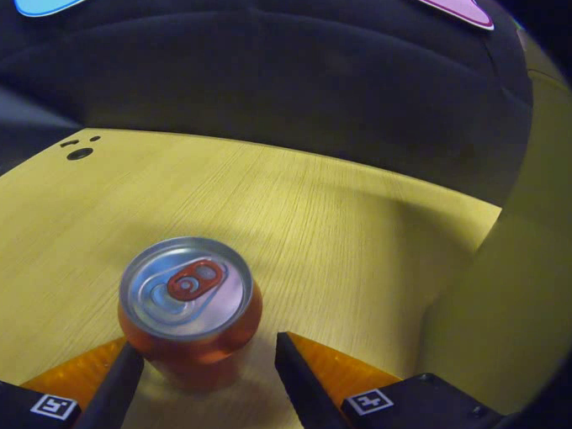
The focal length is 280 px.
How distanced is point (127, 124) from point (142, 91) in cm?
7.5

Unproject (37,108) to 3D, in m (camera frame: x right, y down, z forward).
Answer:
(-0.368, -0.204, 0.258)

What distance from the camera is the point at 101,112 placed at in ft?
0.919

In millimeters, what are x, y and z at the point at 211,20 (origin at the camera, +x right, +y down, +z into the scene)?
(-46, -193, 172)

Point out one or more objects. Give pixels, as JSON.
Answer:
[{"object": "wooden desktop", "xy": [3, 268]}, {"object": "pop can", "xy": [190, 310]}]

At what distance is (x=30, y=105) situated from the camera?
9.79 inches

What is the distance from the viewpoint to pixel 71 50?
18.1 cm

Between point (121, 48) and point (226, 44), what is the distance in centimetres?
11.4

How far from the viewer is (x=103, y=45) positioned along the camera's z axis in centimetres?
18.4

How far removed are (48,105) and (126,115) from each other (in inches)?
5.81

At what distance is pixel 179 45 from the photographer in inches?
7.89

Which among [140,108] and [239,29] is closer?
[239,29]

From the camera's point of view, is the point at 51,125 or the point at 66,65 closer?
the point at 66,65

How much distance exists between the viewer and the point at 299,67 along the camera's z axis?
0.222 meters

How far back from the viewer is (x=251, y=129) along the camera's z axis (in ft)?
1.007

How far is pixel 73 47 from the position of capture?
0.585 feet

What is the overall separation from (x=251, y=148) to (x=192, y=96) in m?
0.099
